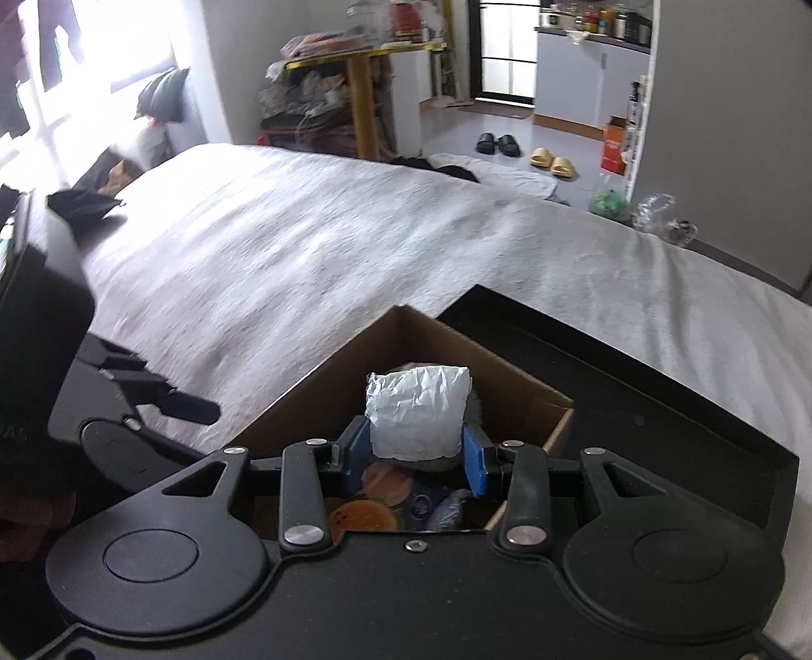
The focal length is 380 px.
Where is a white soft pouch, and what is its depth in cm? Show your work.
Location: (415, 408)
Endpoints: (366, 413), (463, 413)
Size in the image = 463 − 366 = 97 px
Actual size ≈ 3.4 cm
Depth = focal length × actual size ÷ size in the image = 380 × 3.4 ÷ 97 = 13.3 cm
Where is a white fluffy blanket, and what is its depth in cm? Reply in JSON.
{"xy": [246, 262], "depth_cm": 53.5}
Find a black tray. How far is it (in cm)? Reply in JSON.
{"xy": [633, 411], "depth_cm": 30.4}
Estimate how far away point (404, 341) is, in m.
0.30
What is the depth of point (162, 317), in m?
0.44
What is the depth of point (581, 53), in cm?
173.0
